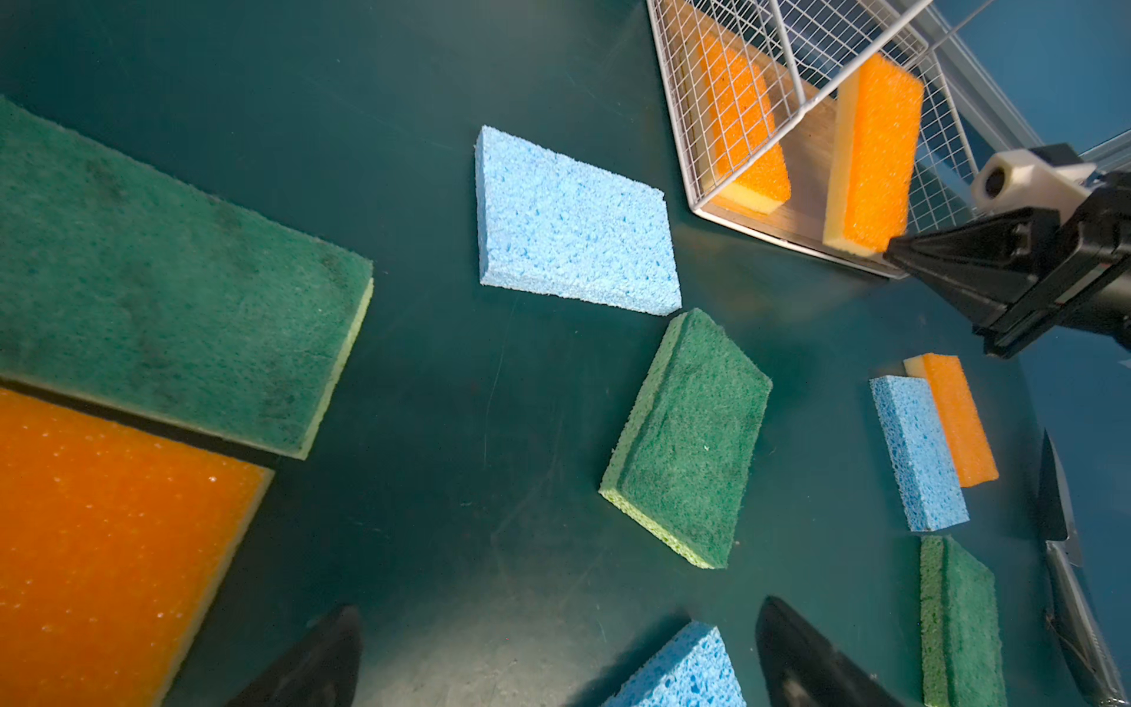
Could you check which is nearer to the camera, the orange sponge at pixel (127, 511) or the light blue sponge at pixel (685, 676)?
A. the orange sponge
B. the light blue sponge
A. the orange sponge
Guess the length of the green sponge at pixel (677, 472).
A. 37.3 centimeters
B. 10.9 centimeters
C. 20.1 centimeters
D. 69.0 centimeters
B. 10.9 centimeters
